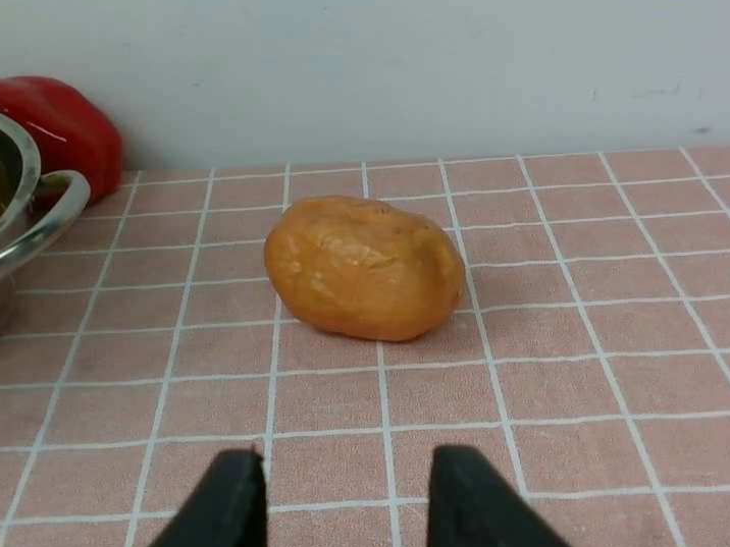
Operator: Which object lies further away from the lens, the surface at (507, 167) or the surface at (301, 350)?
Robot: the surface at (507, 167)
Operator: How far does the camera sit from the surface at (24, 165)? I need it in mm. Roughly is fine.
Robot: 422 mm
Operator: Work out how far the surface at (714, 414) is from the camera's viewpoint. I need it in mm. Roughly is fine.
Robot: 365 mm
Operator: Camera-to-surface at (304, 348) range? I need it in mm. Roughly is fine.
Robot: 417 mm
Operator: I need to know: is the surface at (514, 250) over 300 mm from the camera? (Y/N)
Robot: Y
Operator: Based on this photo, what's the distance between the surface at (714, 414) and the surface at (514, 250)? I need it in mm. Roughly is fine.
Robot: 143 mm
Operator: Give me the depth of the surface at (102, 259). I need it in mm. Roughly is fine.
Robot: 494 mm
